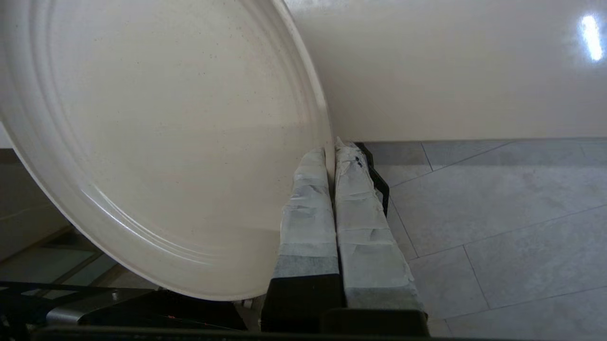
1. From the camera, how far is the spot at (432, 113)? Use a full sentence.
The range from the camera to the spot at (432, 113) is 21.5 cm.
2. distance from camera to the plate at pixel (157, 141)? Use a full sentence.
In camera coordinates, the plate at pixel (157, 141) has a depth of 18.2 cm.
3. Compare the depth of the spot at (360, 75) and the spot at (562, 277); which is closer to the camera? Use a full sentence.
Between the spot at (360, 75) and the spot at (562, 277), the one more in the foreground is the spot at (360, 75).
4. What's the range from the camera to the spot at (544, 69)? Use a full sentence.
The camera is separated from the spot at (544, 69) by 19.2 cm.
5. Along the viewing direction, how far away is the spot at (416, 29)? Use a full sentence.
Relative to the camera, the spot at (416, 29) sits at a depth of 20.0 cm.
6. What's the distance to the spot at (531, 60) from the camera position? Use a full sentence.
Measured from the camera, the spot at (531, 60) is 19.2 cm away.
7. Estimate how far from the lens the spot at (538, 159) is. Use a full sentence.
The z-distance from the camera to the spot at (538, 159) is 101.9 cm.
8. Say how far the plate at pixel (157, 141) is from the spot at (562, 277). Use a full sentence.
A string stretched from the plate at pixel (157, 141) to the spot at (562, 277) would measure 149.6 cm.
